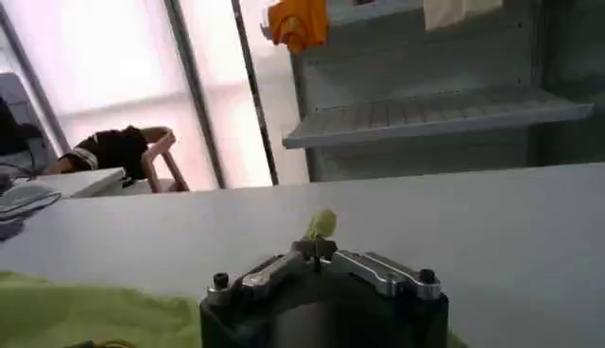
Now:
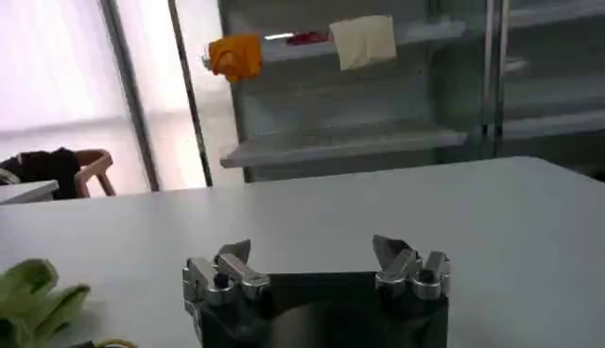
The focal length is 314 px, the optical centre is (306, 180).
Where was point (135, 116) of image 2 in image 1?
[194, 89]
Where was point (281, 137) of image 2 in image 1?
[347, 111]
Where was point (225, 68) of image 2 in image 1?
[287, 37]
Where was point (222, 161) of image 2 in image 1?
[283, 140]
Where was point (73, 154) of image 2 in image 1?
[140, 132]
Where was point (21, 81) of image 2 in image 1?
[92, 61]
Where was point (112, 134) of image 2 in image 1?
[173, 110]
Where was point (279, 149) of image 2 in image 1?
[347, 127]
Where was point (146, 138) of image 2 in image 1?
[206, 114]
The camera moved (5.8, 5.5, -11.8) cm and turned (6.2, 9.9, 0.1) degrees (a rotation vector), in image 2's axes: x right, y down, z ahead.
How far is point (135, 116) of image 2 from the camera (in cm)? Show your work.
Match in image 1: (194, 89)
Lens distortion: small
With the camera's turn undone = (194, 89) rotated by (-6.2, -9.9, -0.1) degrees = (132, 119)
Parallax in x = 132 − 135 = -3 px, too small to triangulate
Estimated depth ≈ 182.6 cm
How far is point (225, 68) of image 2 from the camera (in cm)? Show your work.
Match in image 1: (287, 37)
Lens distortion: small
With the camera's turn undone = (287, 37) rotated by (-6.2, -9.9, -0.1) degrees = (233, 73)
Parallax in x = 233 − 225 = 8 px, too small to triangulate
Estimated depth ≈ 109.4 cm
